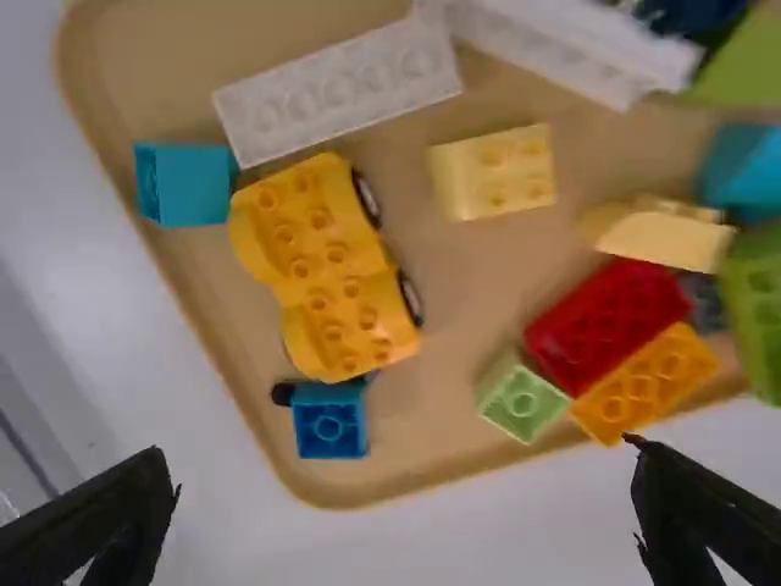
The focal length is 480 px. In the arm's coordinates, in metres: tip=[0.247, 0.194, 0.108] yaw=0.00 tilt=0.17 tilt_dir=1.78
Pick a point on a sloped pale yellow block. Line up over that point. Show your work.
Sloped pale yellow block: at (660, 237)
Where the gripper would land: (412, 299)
Gap right in the picture ≈ 0.096 m
Gap up in the picture ≈ 0.031 m
Picture right, in the arm's axes = (cos(yaw), sin(yaw)) = (cos(0.00), sin(0.00)) = (1.000, 0.000)
Picture up, in the arm's axes = (-sin(yaw), cos(yaw)) = (0.000, 1.000)
Move = gap right × picture right + gap up × picture up = 0.096 × (1.000, 0.000) + 0.031 × (0.000, 1.000) = (0.096, 0.031) m
Target = tip + move = (0.247, 0.194) + (0.096, 0.031) = (0.343, 0.225) m
Distance to move = √(0.096² + 0.031²) = 0.101 m
Lined up already (within 0.02 m)? 0.101 ≥ 0.02, so no
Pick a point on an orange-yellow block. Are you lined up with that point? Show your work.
Orange-yellow block: at (646, 383)
Where the gripper would land: (412, 299)
Gap right in the picture ≈ 0.105 m
Gap up in the picture ≈ -0.037 m
Picture right, in the arm's axes = (cos(yaw), sin(yaw)) = (cos(0.00), sin(0.00)) = (1.000, 0.000)
Picture up, in the arm's axes = (-sin(yaw), cos(yaw)) = (0.000, 1.000)
Move = gap right × picture right + gap up × picture up = 0.105 × (1.000, 0.000) + (-0.037) × (0.000, 1.000) = (0.105, -0.037) m
Target = tip + move = (0.247, 0.194) + (0.105, -0.037) = (0.352, 0.157) m
Distance to move = √(0.105² + (-0.037)²) = 0.111 m
Lined up (within 0.02 m)? 0.111 ≥ 0.02, so no
